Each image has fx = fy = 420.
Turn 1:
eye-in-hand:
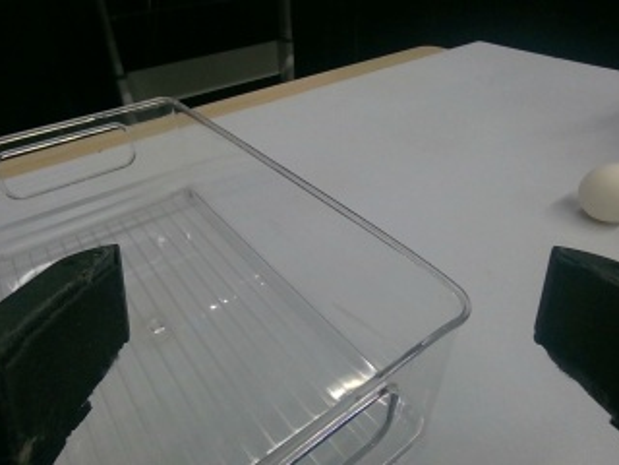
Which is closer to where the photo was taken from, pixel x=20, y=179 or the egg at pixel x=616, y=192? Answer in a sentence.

Looking at pixel x=20, y=179 and the egg at pixel x=616, y=192, what sits nearer the lens is the egg at pixel x=616, y=192.

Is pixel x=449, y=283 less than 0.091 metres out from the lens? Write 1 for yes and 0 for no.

0

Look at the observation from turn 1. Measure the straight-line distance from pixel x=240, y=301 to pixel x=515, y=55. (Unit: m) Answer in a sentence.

Taking depth into account, pixel x=240, y=301 and pixel x=515, y=55 are 0.590 metres apart.

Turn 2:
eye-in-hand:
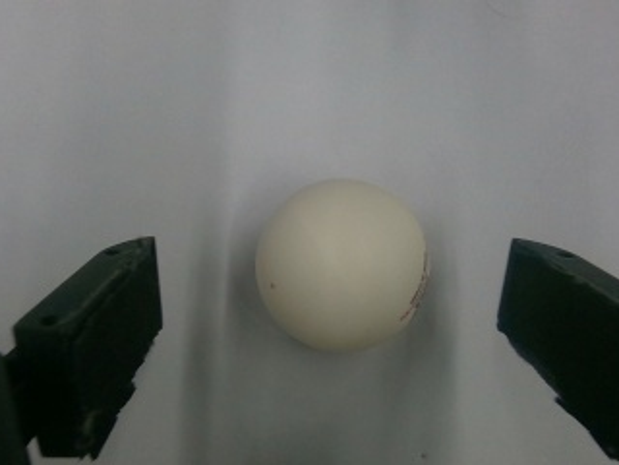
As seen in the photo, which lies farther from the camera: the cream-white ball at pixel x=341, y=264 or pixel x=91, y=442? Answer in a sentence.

Between the cream-white ball at pixel x=341, y=264 and pixel x=91, y=442, the more distant from the lens is the cream-white ball at pixel x=341, y=264.

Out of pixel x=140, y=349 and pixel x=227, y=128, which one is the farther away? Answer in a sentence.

Ranking pixel x=140, y=349 and pixel x=227, y=128 by depth, the farther comes out as pixel x=227, y=128.

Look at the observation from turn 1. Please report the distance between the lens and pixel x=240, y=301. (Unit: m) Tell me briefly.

The distance from the camera to pixel x=240, y=301 is 0.251 metres.

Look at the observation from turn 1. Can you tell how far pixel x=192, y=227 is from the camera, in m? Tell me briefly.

Pixel x=192, y=227 has a depth from the camera of 0.309 metres.

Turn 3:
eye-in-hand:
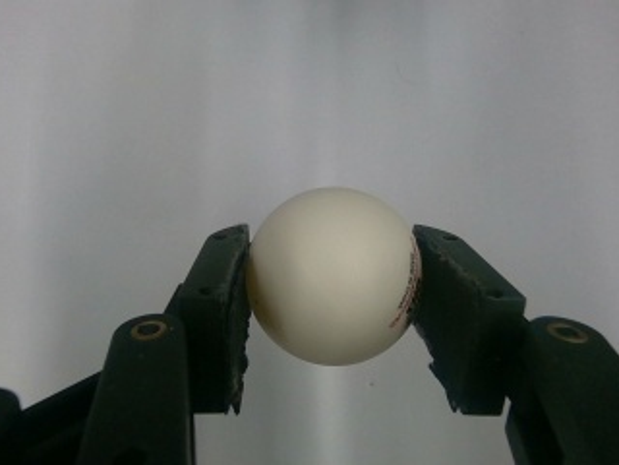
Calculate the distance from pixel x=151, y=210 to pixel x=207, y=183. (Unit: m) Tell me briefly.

The estimated distance from pixel x=207, y=183 to pixel x=151, y=210 is 0.028 metres.

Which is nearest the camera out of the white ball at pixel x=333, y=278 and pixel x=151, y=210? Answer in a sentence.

Looking at the white ball at pixel x=333, y=278 and pixel x=151, y=210, the camera sits closer to the white ball at pixel x=333, y=278.

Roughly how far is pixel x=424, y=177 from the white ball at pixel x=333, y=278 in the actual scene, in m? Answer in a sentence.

As the crow flies, pixel x=424, y=177 to the white ball at pixel x=333, y=278 is 0.131 metres.

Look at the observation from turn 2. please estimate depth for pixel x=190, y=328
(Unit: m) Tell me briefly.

Pixel x=190, y=328 appears at a camera distance of 0.122 metres.

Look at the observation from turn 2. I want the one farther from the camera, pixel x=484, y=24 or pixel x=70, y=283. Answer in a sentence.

Of pixel x=484, y=24 and pixel x=70, y=283, the one with the larger depth is pixel x=484, y=24.

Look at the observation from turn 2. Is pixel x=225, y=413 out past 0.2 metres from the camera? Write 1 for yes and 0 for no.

0

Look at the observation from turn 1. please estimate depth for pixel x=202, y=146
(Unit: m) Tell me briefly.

The depth of pixel x=202, y=146 is 0.289 metres.

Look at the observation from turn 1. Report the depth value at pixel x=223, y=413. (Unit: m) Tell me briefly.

The picture puts pixel x=223, y=413 at a depth of 0.195 metres.

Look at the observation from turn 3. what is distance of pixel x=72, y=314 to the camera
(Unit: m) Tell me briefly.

The distance between the lens and pixel x=72, y=314 is 0.181 metres.

